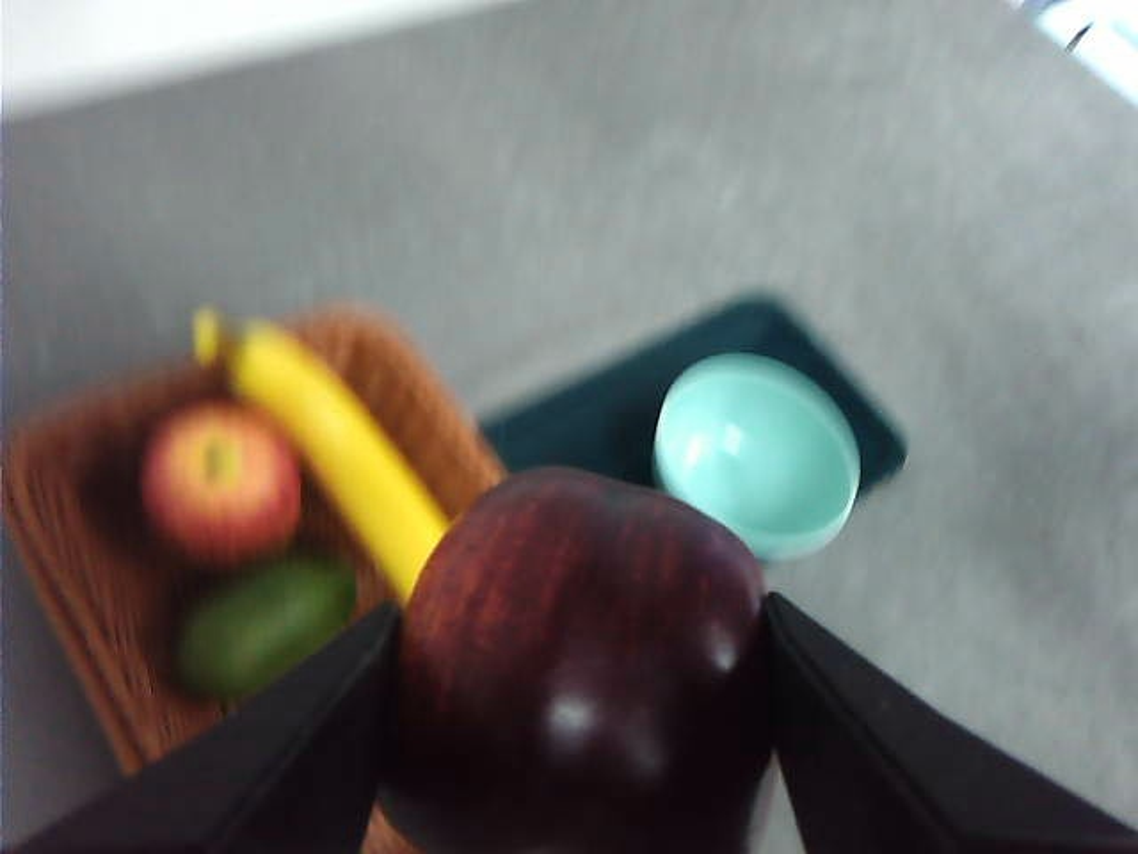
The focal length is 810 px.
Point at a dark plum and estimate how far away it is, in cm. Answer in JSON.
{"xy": [578, 668], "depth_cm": 9.4}
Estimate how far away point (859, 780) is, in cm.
8.5
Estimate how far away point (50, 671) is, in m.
0.373
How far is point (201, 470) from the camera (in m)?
0.355
